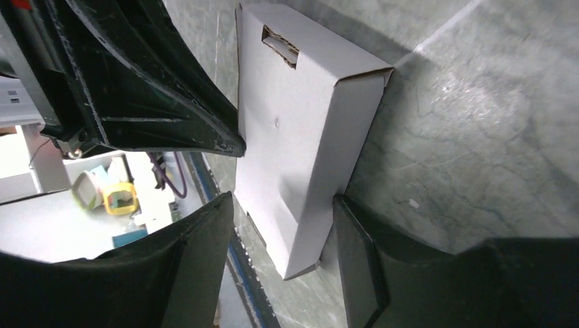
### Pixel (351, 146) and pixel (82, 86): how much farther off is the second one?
21 millimeters

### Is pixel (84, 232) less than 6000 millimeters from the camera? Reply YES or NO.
YES

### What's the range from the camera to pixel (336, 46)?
115 millimeters

